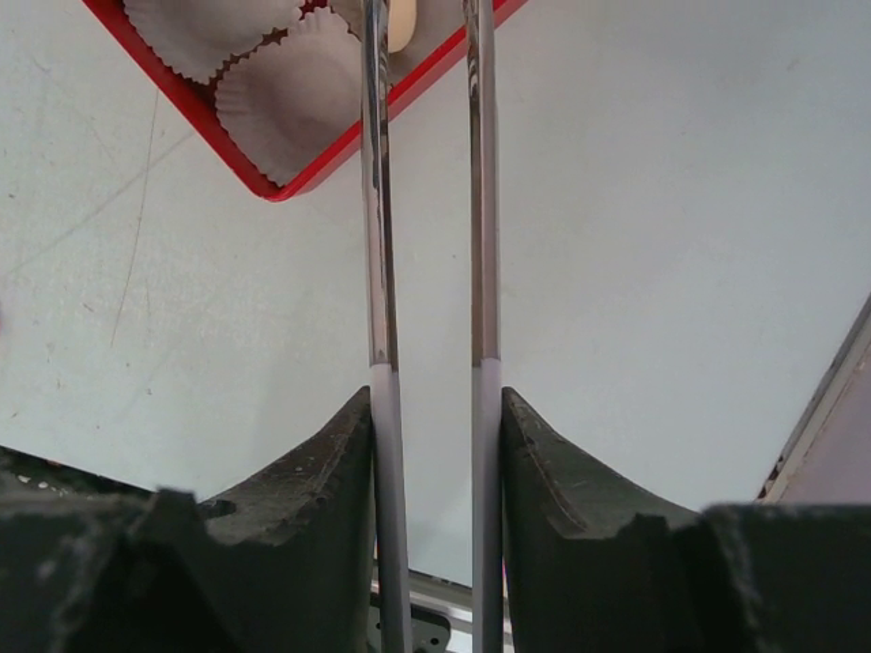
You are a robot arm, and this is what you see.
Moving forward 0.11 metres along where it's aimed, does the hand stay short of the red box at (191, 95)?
Yes

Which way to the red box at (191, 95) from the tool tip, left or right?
Left

